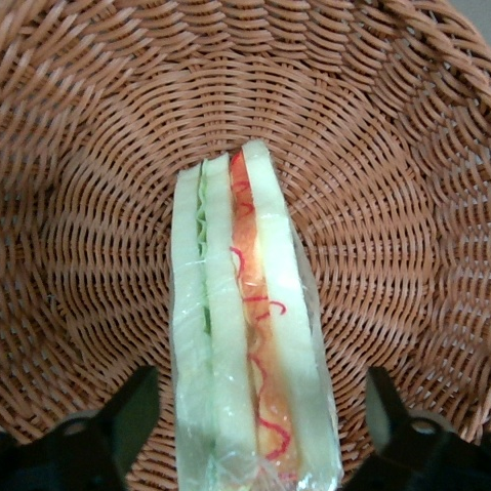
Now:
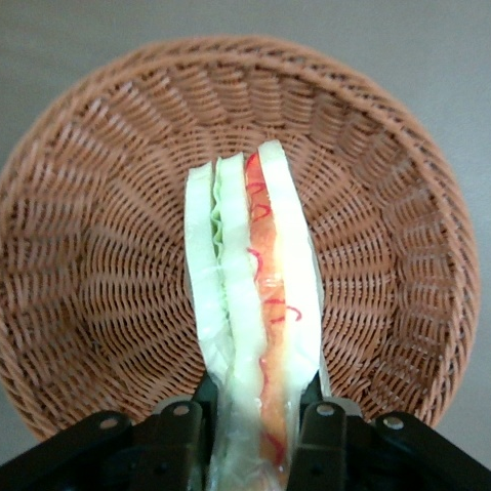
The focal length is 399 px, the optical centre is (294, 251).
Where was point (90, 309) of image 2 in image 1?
[53, 254]
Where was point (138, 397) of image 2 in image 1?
[94, 372]
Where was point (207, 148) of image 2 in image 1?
[238, 81]
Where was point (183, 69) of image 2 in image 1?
out of view
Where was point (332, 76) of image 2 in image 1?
[429, 14]
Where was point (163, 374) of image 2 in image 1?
[129, 351]
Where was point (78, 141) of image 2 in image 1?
[71, 32]
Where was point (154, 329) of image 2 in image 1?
[128, 295]
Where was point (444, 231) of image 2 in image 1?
out of view
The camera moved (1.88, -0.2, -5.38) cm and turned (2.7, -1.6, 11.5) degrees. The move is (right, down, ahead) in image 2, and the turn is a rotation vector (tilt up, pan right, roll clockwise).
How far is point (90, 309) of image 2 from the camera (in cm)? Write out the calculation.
Same point in image 1: (53, 254)
Lens distortion: small
Corrected for the turn = (53, 254) rotated by (-2.7, 1.6, -11.5) degrees = (74, 319)
Shift in x = 74 - 90 = -16 px
Pixels from centre = 74 - 294 = -220 px
Depth = (focal length * move right - pixels from centre * move ahead) / shift = (399 * 1.88 - (-220) * (-5.38)) / (-16) = (750.12 - 1183.6) / (-16) = -433.48 / (-16) = 27.1 cm
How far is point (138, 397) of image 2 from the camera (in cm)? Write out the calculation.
Same point in image 1: (94, 372)
Lens distortion: small
Corrected for the turn = (94, 372) rotated by (-2.7, 1.6, -11.5) degrees = (134, 428)
Shift in y = 428 - 397 = 31 px
Pixels from centre = 428 - 251 = 177 px
Depth = (focal length * move down - pixels from centre * move ahead) / shift = (399 * (-0.2) - 177 * (-5.38)) / 31 = (-79.8 - (-952.26)) / 31 = 872.46 / 31 = 28.1 cm
